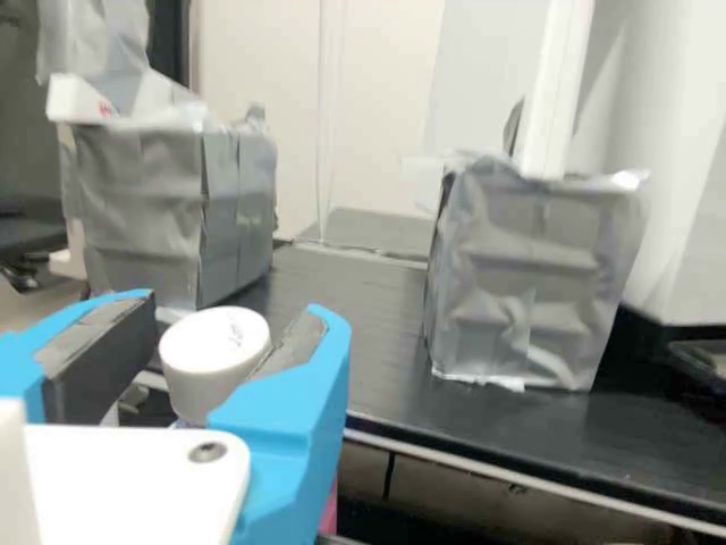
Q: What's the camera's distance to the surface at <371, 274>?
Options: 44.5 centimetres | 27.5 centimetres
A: 44.5 centimetres
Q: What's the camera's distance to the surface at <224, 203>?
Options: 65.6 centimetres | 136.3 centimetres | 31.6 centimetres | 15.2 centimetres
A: 31.6 centimetres
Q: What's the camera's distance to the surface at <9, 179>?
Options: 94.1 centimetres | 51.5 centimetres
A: 94.1 centimetres
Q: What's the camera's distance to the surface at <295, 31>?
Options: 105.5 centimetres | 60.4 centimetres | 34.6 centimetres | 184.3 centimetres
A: 105.5 centimetres
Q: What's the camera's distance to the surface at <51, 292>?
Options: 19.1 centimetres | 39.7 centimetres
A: 39.7 centimetres
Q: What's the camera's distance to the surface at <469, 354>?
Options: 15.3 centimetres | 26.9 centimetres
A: 26.9 centimetres
